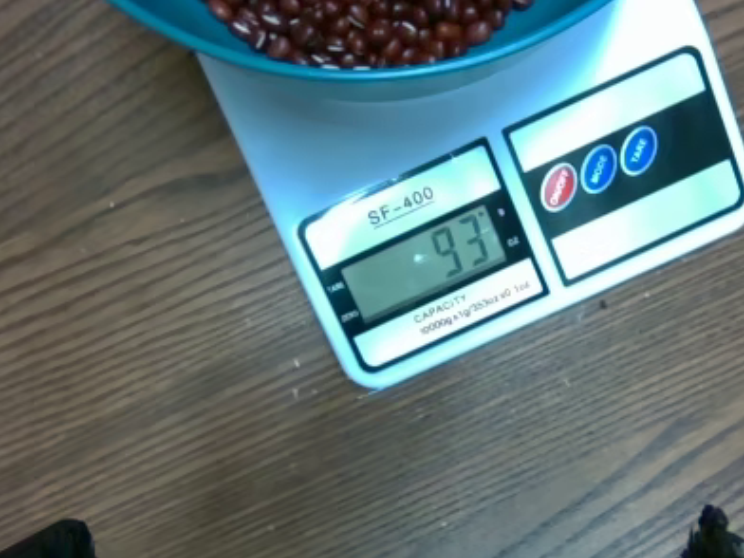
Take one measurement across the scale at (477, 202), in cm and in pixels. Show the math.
Physical size ~ 15.2 cm
Opposite edges: (279, 229), (709, 39)
Size in the image = sqrt((709 - 279)**2 + (229 - 39)**2) = 470 px
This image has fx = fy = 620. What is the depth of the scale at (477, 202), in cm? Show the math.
Distance from the camera = focal length * physical size / size in the image = 620 * 15.2 / 470 = 20.1 cm
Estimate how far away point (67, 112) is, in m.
0.22
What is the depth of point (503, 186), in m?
0.20
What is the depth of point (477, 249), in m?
0.20
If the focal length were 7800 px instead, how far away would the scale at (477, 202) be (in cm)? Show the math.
Distance from the camera = focal length * physical size / size in the image = 7800 * 15.2 / 470 = 252.3 cm
